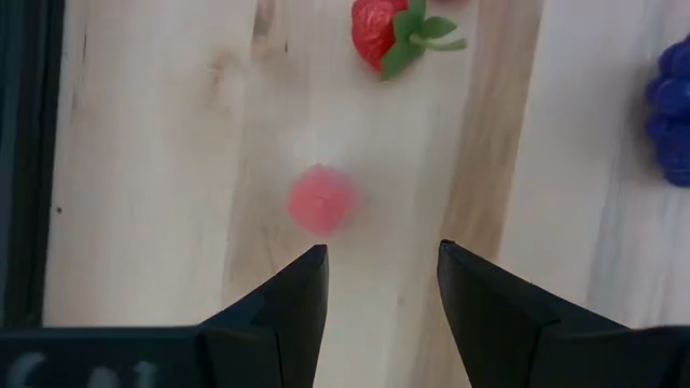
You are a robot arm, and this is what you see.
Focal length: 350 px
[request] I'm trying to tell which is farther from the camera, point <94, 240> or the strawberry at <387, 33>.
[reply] point <94, 240>
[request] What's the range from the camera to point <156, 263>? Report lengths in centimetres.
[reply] 17.6 cm
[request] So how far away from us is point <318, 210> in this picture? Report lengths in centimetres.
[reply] 16.9 cm
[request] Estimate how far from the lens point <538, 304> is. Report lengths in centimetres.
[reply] 6.6 cm
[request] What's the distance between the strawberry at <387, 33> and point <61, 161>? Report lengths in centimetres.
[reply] 17.2 cm
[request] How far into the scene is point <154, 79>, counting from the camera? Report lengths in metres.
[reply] 0.170 m
